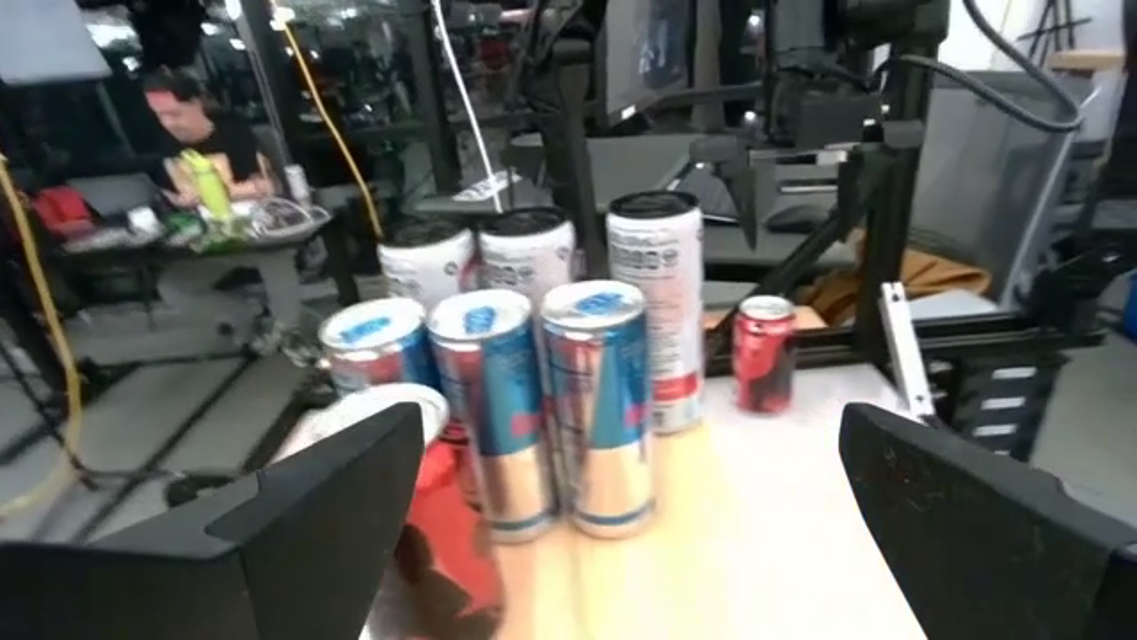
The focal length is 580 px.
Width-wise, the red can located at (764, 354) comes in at 6.4 cm.
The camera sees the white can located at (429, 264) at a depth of 32.9 cm.
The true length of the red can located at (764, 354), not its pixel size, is 12.6 cm.
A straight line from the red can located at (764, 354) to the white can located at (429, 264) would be 39.8 cm long.
